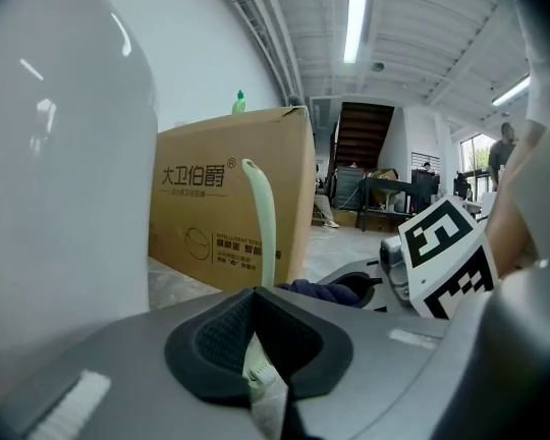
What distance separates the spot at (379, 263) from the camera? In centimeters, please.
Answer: approx. 16 cm
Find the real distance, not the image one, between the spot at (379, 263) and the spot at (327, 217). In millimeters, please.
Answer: approx. 2549 mm
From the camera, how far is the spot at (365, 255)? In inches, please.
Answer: approx. 45 in
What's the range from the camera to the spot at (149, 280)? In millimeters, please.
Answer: approx. 466 mm
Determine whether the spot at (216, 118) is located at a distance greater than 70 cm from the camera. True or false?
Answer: false
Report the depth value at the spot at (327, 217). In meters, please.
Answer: approx. 2.59 m
